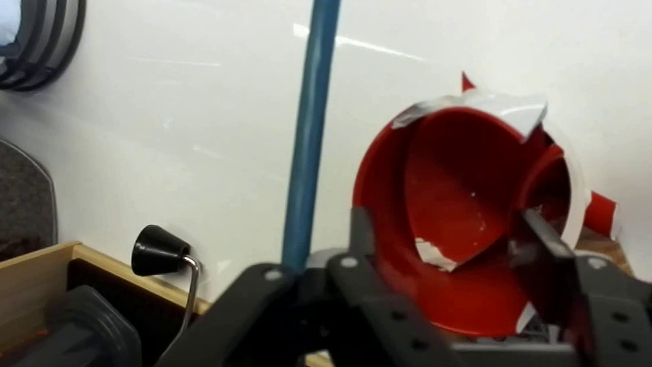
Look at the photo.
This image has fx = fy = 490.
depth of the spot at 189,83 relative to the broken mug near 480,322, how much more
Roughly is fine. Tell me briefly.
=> I'd say 162mm.
